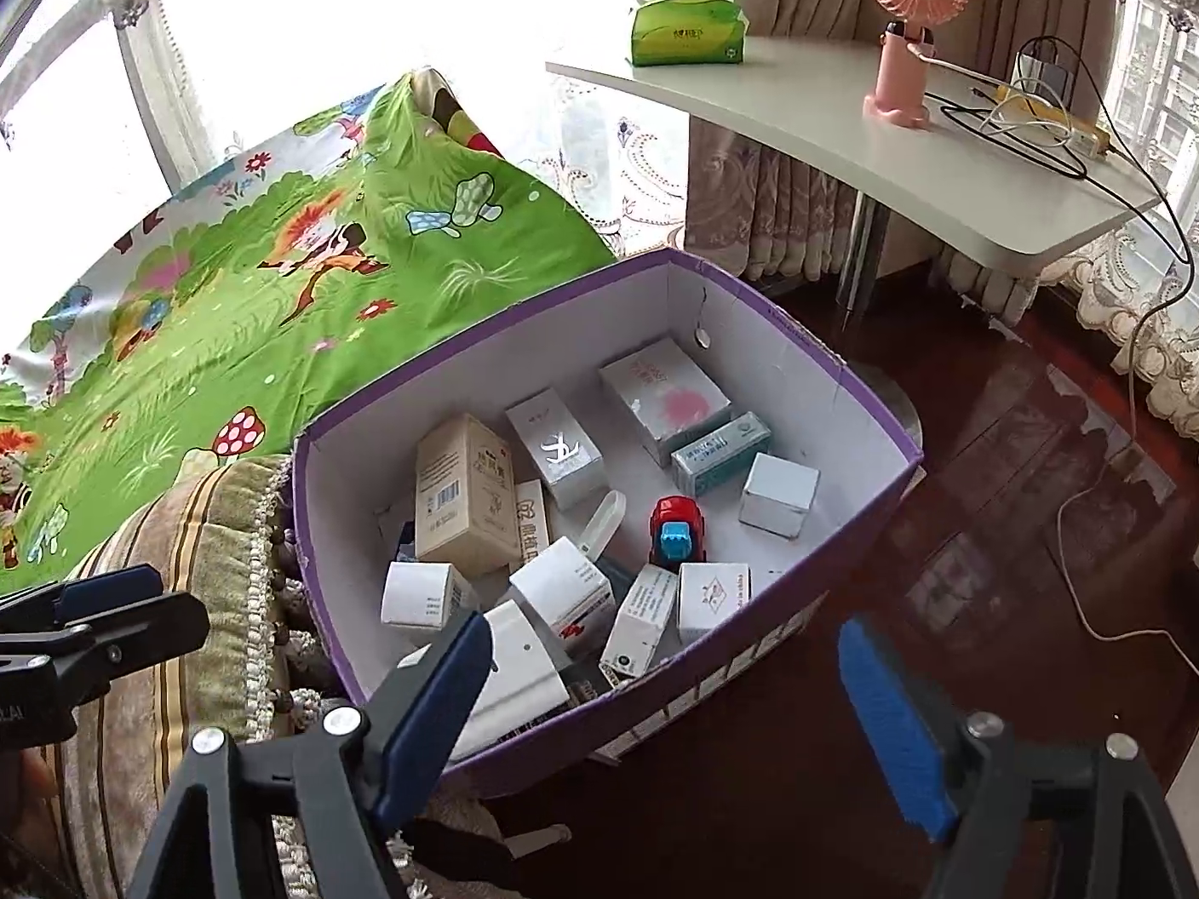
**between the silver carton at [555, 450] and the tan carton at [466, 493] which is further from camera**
The silver carton

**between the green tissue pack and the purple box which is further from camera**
The green tissue pack

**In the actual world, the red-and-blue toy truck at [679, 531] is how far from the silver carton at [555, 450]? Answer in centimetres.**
11.0 cm

